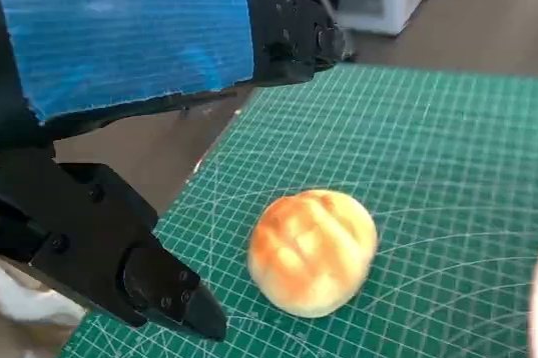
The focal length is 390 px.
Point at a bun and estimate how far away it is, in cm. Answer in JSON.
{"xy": [315, 251], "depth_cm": 21.0}
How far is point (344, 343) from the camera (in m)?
0.219
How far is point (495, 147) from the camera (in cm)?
28.6
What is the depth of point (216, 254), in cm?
28.1
